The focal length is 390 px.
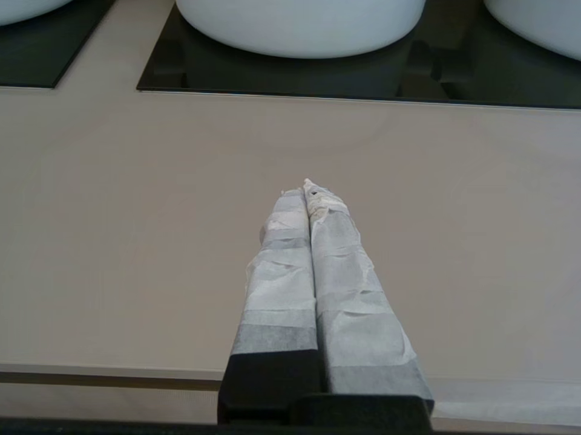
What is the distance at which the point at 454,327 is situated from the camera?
0.242m

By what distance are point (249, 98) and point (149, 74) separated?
11.0 centimetres

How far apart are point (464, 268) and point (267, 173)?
161 mm

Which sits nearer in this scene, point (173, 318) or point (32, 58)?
point (173, 318)

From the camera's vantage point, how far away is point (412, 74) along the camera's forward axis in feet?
1.335

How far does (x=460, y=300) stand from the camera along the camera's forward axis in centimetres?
25.3

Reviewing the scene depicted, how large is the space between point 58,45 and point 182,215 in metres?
0.292

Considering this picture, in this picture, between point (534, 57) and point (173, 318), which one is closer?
point (173, 318)

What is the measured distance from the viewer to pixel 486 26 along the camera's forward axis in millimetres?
476

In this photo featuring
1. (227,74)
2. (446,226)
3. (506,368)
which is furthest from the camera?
(227,74)

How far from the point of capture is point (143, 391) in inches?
8.37

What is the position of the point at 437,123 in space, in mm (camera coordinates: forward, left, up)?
(361, -134, 86)

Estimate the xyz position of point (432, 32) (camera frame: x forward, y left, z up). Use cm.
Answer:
(46.2, -16.6, 21.8)

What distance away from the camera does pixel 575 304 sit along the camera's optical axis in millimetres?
255

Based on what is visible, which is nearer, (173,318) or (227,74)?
(173,318)

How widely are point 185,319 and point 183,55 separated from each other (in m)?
0.299

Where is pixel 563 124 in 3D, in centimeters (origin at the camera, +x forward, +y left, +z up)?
(36.7, -25.2, 8.7)

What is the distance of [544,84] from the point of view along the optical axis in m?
0.404

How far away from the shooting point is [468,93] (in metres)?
0.390

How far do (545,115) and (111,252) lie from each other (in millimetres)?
400

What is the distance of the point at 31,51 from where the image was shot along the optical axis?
410 millimetres

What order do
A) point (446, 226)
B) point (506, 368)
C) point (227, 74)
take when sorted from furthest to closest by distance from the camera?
point (227, 74) → point (446, 226) → point (506, 368)

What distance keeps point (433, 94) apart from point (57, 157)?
350mm
